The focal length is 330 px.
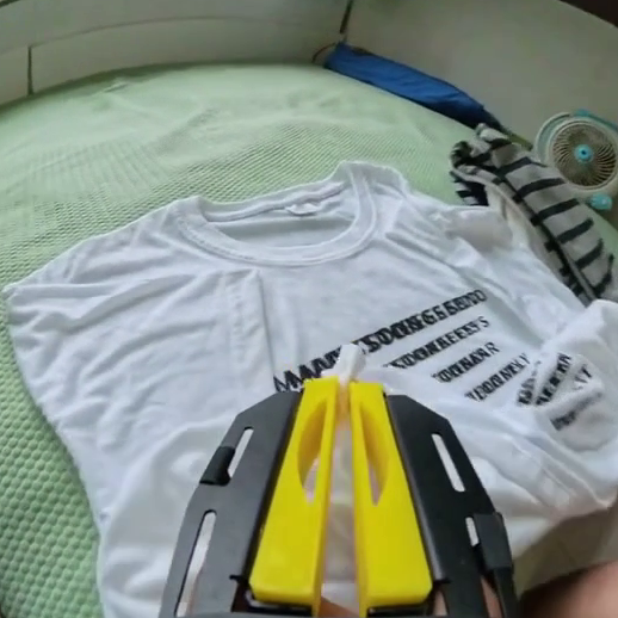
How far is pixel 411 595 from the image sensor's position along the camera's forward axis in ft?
0.155

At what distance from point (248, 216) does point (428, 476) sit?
284 millimetres

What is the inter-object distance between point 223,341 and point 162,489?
9.9cm

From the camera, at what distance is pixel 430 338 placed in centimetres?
25.0

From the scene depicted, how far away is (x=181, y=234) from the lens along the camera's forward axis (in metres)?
0.277

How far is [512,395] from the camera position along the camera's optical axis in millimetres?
222

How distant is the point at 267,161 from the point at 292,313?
25.2cm

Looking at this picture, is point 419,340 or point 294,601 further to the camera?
point 419,340

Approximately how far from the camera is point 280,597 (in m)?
0.049

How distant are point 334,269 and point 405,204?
0.459ft

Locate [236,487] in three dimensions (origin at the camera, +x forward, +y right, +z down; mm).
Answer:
(75, -19, 43)

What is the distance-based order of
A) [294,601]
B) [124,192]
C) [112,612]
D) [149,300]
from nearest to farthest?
[294,601] → [112,612] → [149,300] → [124,192]

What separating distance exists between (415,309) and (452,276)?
0.227ft

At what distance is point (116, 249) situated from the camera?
9.90 inches

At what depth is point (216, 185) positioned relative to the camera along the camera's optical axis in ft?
1.144

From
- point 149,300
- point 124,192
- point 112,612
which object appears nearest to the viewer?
point 112,612

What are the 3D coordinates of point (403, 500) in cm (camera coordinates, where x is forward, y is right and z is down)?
(6.9, 2.3, 4.5)

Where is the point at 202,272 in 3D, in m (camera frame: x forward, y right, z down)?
(0.252, -0.080, -0.029)

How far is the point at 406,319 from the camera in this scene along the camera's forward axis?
0.849 ft

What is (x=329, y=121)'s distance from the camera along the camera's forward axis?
0.596m

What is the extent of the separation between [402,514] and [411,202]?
0.347 metres

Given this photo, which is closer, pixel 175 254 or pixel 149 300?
pixel 149 300

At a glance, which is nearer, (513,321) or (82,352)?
(82,352)
